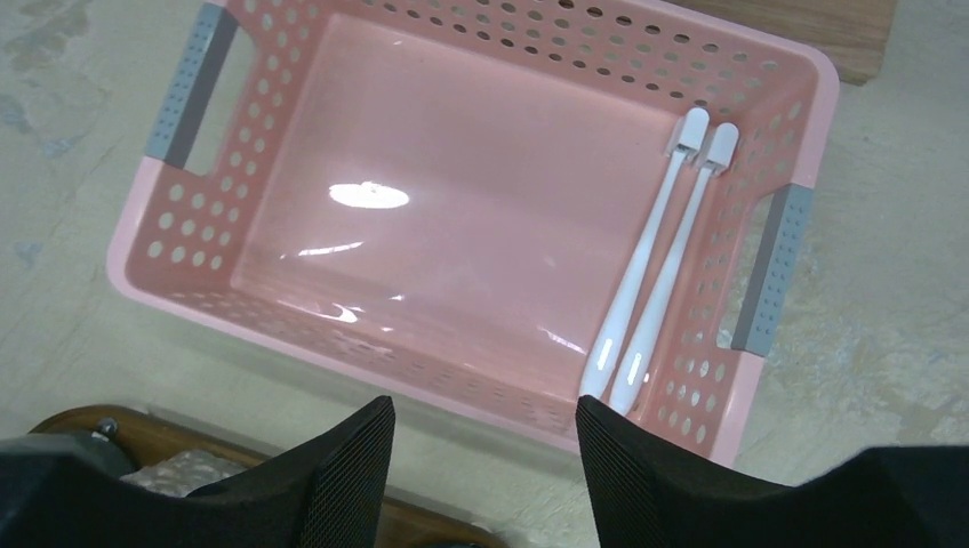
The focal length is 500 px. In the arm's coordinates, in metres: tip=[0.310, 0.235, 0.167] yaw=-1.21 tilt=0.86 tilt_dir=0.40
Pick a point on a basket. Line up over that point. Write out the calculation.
Basket: at (398, 239)
Spot straight below the gripper: (498, 372)
Gap right in the image: about -0.061 m
Gap up in the image: about 0.082 m
Image right, in the arm's axes = (cos(yaw), sin(yaw)) = (cos(-1.21), sin(-1.21)) = (0.353, -0.936)
Image up, in the arm's axes = (-sin(yaw), cos(yaw)) = (0.936, 0.353)
Move = gap right * image right + gap up * image up = -0.061 * (0.353, -0.936) + 0.082 * (0.936, 0.353) = (0.055, 0.086) m
Target = tip + move = (0.310, 0.235) + (0.055, 0.086) = (0.365, 0.321) m
Distance to move = sqrt(0.055^2 + 0.086^2) = 0.102 m
Lined up already (within 0.02 m)? 0.102 >= 0.02, so no
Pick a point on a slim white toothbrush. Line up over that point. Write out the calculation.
Slim white toothbrush: at (714, 156)
Spot straight below the gripper: (498, 372)
Gap right in the image: about 0.128 m
Gap up in the image: about 0.124 m
Image right, in the arm's axes = (cos(yaw), sin(yaw)) = (cos(-1.21), sin(-1.21)) = (0.353, -0.936)
Image up, in the arm's axes = (-sin(yaw), cos(yaw)) = (0.936, 0.353)
Move = gap right * image right + gap up * image up = 0.128 * (0.353, -0.936) + 0.124 * (0.936, 0.353) = (0.161, -0.076) m
Target = tip + move = (0.310, 0.235) + (0.161, -0.076) = (0.471, 0.159) m
Distance to move = sqrt(0.161^2 + (-0.076)^2) = 0.178 m
Lined up already (within 0.02 m)? 0.178 >= 0.02, so no
